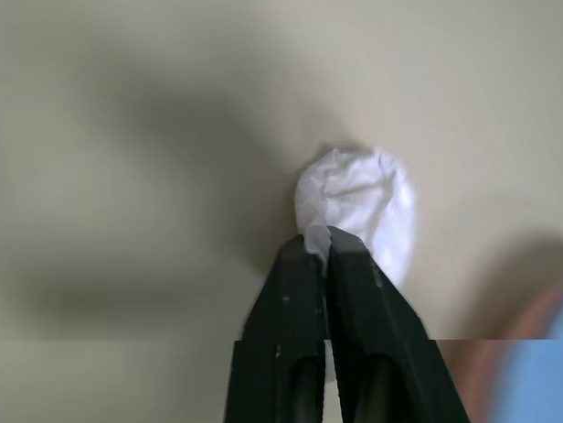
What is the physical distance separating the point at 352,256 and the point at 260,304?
2.2cm

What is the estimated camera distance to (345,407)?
7.0 centimetres

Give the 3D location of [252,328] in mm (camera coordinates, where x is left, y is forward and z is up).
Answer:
(5, 63, -20)

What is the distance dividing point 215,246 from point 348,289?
4.9 centimetres

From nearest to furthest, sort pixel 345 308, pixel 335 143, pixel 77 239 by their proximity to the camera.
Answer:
1. pixel 345 308
2. pixel 77 239
3. pixel 335 143

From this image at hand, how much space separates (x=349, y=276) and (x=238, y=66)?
0.082 metres

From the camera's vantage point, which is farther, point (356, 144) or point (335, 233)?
point (356, 144)

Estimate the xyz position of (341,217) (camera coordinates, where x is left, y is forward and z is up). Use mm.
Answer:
(-18, 108, -2)

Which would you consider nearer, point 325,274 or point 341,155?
point 325,274

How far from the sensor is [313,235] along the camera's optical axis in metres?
0.086

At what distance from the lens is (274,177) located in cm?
11.7

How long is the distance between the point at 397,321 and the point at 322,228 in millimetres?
30

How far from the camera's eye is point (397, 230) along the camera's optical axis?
11.8 centimetres

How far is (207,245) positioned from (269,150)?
3.7 cm

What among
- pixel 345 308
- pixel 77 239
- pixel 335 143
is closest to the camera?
pixel 345 308

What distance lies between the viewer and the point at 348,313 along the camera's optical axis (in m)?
0.065

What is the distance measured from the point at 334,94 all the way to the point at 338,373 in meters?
0.100

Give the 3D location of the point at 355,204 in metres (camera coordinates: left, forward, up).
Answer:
(-0.023, 0.111, 0.002)

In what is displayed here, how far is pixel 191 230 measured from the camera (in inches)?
4.08

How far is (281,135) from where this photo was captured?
122mm

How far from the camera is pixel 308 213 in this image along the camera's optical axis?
0.107m

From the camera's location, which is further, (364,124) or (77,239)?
(364,124)

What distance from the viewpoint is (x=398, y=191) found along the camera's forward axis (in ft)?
0.388
